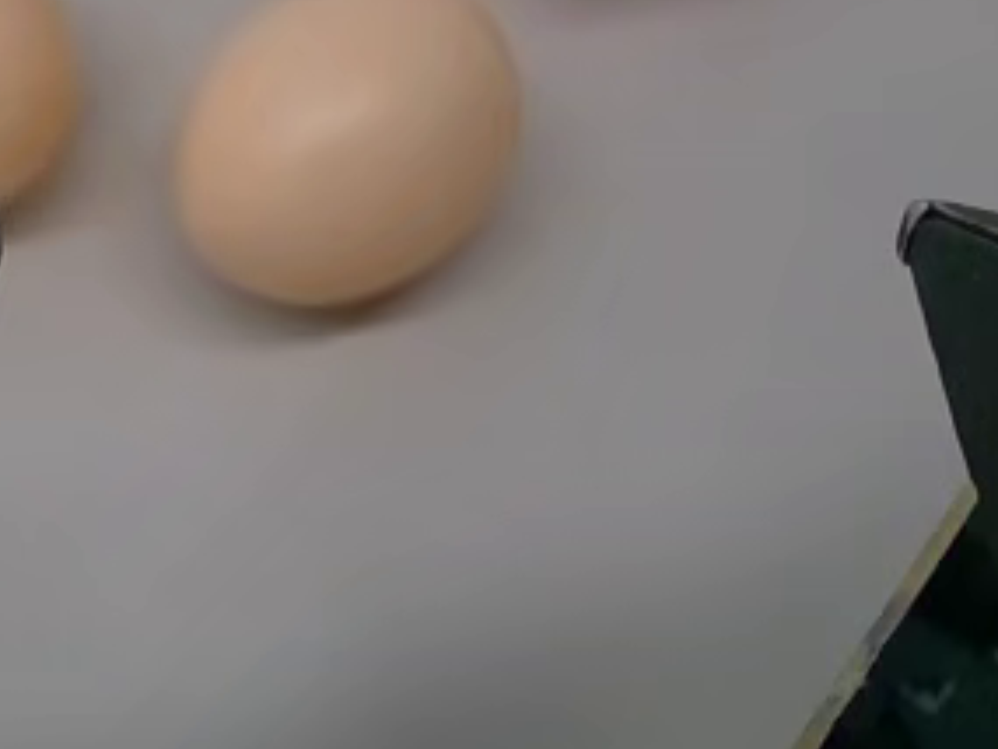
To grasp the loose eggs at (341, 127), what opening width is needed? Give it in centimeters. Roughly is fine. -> Approximately 5 centimeters.
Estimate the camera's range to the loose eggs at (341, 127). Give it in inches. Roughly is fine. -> Estimated at 6 inches.
